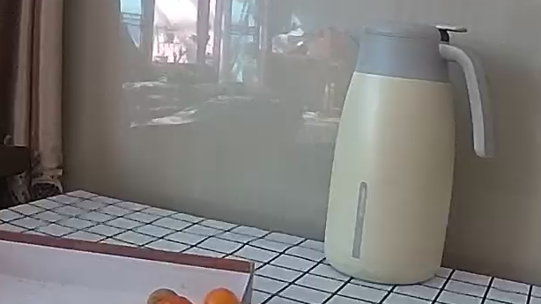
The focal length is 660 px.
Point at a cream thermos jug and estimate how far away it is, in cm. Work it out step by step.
Pixel: (393, 164)
Edges: (387, 282), (434, 27)
Span in the image = √((434 − 387)² + (282 − 27)²) = 259 px
Real span ≈ 26.8 cm
Depth = focal length × real span ÷ span in the image = 660 × 26.8 ÷ 259 = 68.3 cm
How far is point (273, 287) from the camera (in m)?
0.660
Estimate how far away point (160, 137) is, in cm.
94.9
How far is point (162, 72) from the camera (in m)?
0.923
